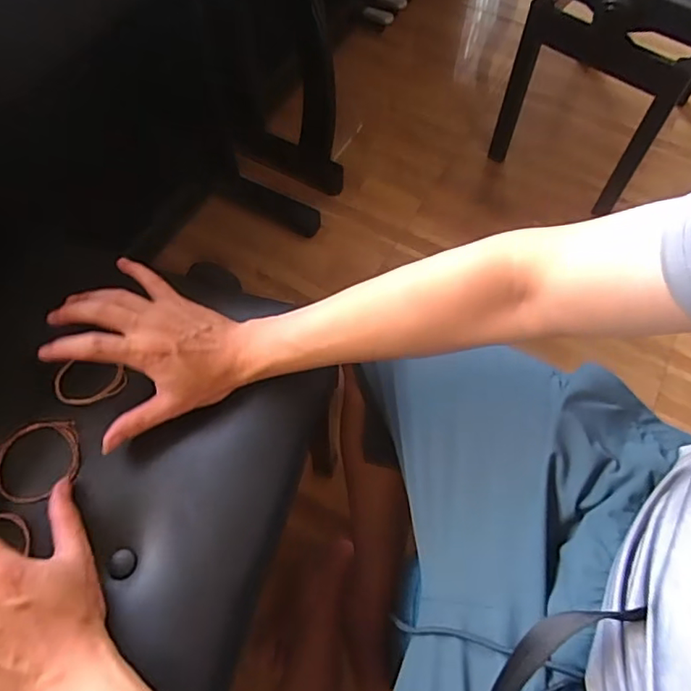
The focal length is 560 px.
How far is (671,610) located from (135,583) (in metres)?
0.37

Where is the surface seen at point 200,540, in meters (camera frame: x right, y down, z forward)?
(-0.116, 0.157, 0.465)

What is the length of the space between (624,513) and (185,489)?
0.35 meters

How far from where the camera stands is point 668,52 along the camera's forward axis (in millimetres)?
1036

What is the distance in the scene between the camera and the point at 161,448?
48.3 cm

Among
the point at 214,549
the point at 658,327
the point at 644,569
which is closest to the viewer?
the point at 658,327

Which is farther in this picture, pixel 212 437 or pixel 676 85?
pixel 676 85

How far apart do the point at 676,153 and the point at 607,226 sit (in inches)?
55.46

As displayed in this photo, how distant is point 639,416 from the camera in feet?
1.68

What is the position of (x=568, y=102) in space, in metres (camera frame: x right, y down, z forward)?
(0.686, -0.750, 1.659)

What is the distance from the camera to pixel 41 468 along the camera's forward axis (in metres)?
0.49

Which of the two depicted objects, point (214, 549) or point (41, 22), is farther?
point (41, 22)

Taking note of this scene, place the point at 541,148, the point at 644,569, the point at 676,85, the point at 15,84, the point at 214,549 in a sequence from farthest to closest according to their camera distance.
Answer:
the point at 541,148
the point at 15,84
the point at 676,85
the point at 214,549
the point at 644,569

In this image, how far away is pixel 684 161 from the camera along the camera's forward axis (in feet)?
4.86

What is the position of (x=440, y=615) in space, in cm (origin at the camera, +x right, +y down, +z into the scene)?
(8.0, 22.4, 47.3)

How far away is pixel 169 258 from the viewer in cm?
130.0

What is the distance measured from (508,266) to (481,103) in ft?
4.82

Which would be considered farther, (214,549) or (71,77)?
(71,77)

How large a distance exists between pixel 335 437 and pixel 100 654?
68.5 centimetres

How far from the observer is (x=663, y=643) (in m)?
0.32

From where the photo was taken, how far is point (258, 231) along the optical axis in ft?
4.25

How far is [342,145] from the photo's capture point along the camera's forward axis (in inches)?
57.52

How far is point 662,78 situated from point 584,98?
1.823ft
